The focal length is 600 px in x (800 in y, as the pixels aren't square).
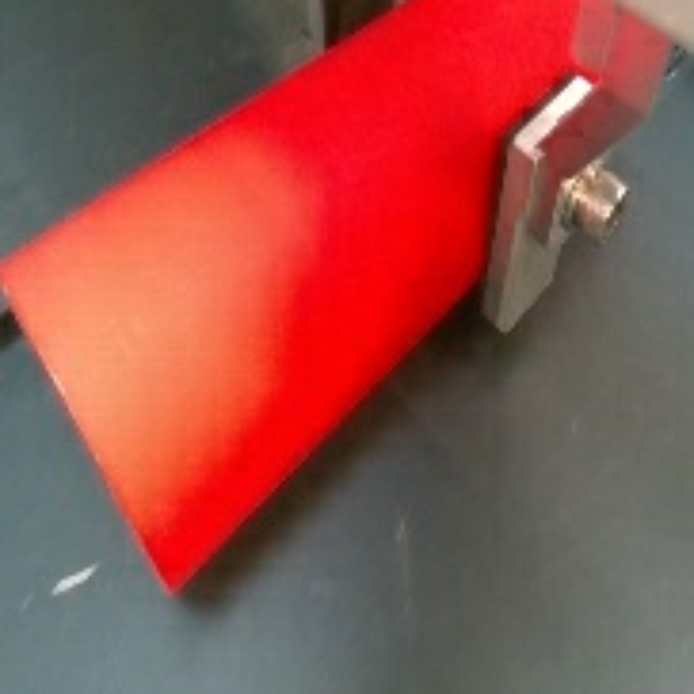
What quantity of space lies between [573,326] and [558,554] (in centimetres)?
4.7

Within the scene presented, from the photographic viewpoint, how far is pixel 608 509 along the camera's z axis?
12.2 centimetres

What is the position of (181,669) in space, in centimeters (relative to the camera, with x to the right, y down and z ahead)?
(-3.0, 4.4, 11.1)

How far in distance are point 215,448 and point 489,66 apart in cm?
8.2

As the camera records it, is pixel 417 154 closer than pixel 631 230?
Yes

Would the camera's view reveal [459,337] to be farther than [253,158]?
Yes

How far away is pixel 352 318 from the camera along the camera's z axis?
11.4 centimetres

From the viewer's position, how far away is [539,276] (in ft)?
0.450

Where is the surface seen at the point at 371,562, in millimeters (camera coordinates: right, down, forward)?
(5, 32, 119)

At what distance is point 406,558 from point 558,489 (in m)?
0.035

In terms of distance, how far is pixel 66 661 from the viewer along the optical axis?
0.369 ft

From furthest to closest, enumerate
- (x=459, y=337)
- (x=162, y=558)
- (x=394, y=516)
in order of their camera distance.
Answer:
(x=459, y=337), (x=394, y=516), (x=162, y=558)

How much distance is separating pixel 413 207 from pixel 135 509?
0.064 meters

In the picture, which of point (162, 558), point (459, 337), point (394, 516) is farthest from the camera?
point (459, 337)

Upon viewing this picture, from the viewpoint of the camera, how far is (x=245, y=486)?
0.361 ft

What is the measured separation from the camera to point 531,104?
0.128m

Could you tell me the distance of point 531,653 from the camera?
0.110 m

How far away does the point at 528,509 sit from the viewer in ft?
0.403

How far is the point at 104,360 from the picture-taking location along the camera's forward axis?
95mm

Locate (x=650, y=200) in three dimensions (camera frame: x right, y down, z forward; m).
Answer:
(0.088, -0.032, 0.166)

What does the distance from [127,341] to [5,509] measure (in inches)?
2.11

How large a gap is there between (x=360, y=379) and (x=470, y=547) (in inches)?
1.33

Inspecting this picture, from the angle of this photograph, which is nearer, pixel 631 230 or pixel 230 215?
pixel 230 215
